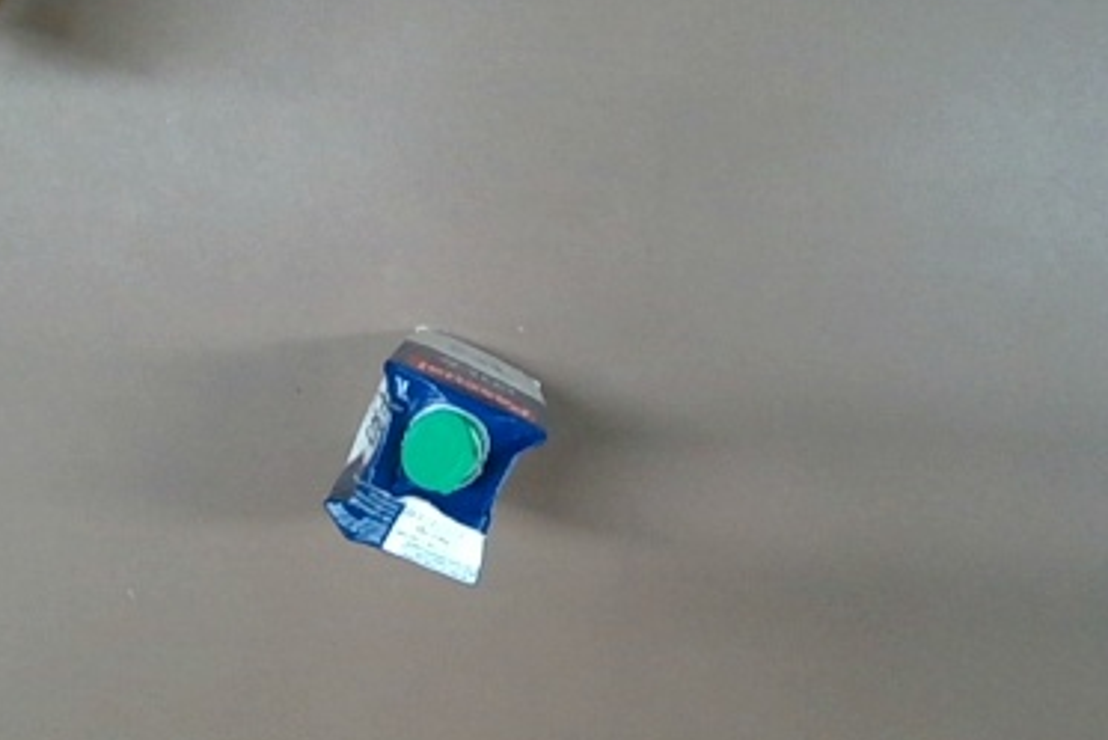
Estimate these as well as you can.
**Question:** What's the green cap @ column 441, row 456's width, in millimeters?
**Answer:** 33 mm

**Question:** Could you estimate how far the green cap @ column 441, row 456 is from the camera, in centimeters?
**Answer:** 44.2 cm

